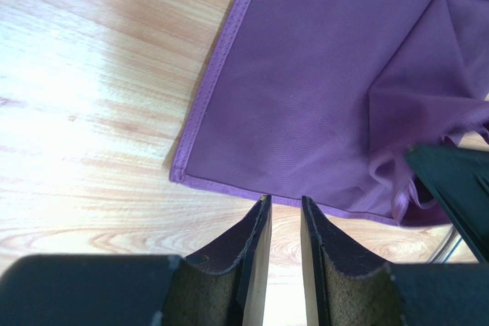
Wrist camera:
Operator: left or right to line up w/ the cloth at (347, 80)?
Robot: right
Operator: Would the gripper still be short of the cloth at (347, 80) after advancing 20 cm in the direction it points?
Robot: no
